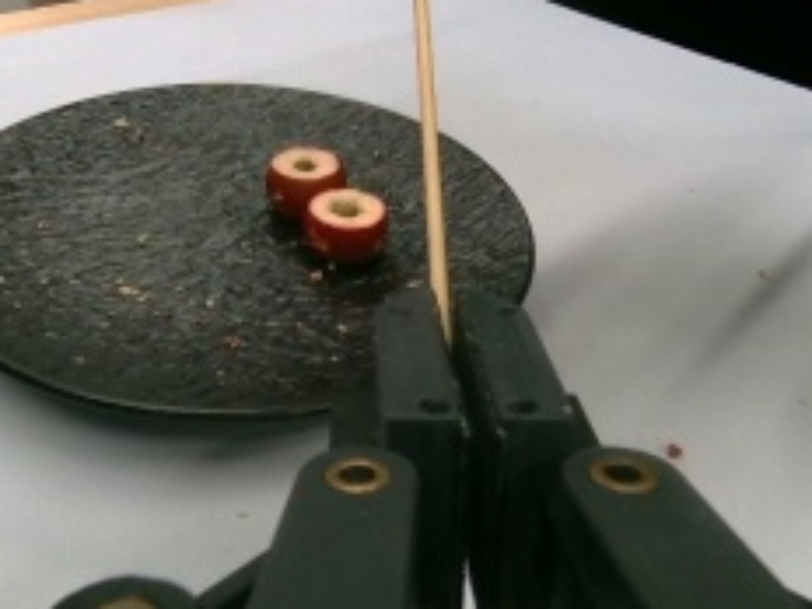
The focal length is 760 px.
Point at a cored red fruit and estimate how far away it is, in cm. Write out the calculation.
Pixel: (344, 215)
Endpoints: (306, 225), (386, 225)
Span in the image = 386 - 306 = 80 px
Real span: about 2.8 cm
Depth = focal length * real span / span in the image = 760 * 2.8 / 80 = 26.6 cm
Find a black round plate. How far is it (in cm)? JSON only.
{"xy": [113, 267], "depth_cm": 25.3}
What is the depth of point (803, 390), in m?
0.254
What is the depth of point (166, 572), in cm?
18.0
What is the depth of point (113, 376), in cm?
20.1
